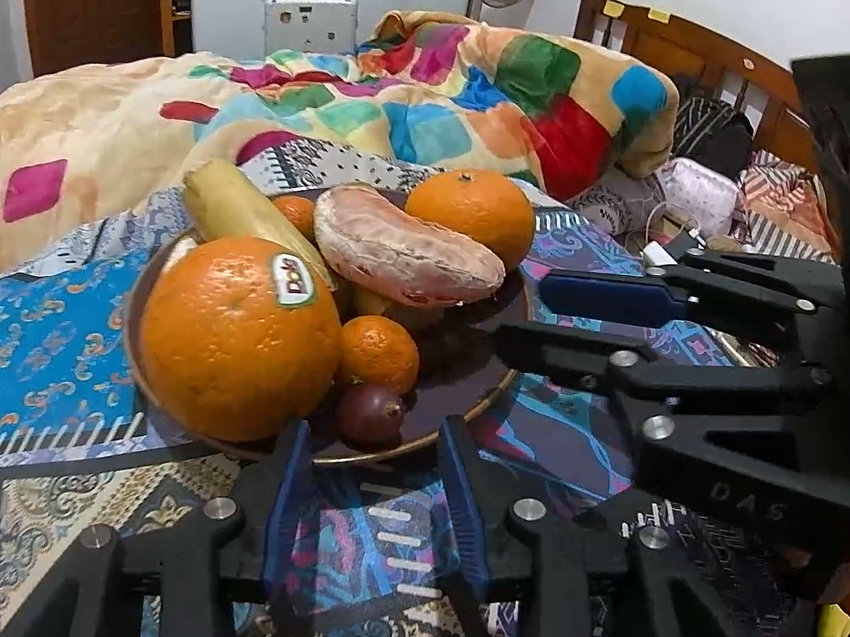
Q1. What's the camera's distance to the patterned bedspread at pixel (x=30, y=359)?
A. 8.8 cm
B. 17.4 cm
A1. B

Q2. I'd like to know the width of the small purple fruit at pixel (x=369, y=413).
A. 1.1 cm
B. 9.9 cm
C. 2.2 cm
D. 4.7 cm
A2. C

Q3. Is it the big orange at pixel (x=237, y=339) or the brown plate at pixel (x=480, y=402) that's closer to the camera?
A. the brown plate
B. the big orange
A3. B

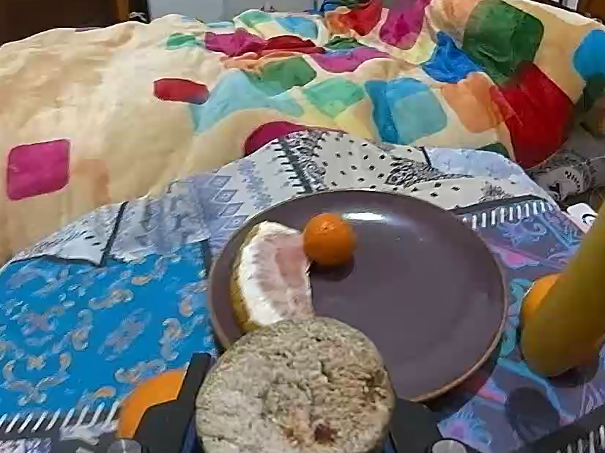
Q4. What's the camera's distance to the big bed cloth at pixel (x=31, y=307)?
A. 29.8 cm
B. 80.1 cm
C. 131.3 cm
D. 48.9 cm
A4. A

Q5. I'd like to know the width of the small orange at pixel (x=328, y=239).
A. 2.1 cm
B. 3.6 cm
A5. B

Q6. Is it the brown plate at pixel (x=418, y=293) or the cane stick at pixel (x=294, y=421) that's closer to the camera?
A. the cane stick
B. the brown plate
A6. A

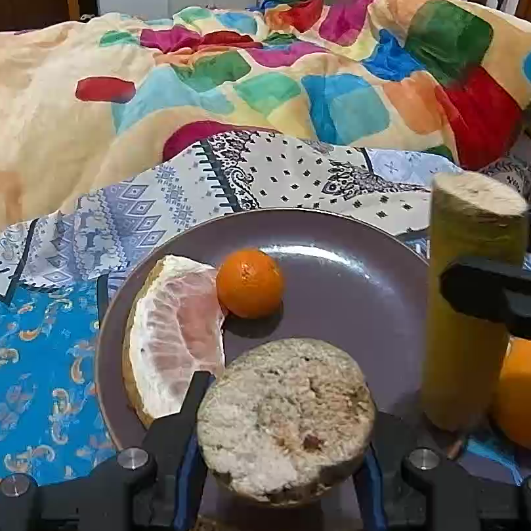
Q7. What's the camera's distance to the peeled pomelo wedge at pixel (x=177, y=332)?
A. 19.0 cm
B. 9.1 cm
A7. A

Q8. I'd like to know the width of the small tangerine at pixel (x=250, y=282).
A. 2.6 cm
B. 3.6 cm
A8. B

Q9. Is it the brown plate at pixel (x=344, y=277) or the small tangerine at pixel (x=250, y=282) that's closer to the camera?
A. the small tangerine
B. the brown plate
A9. A

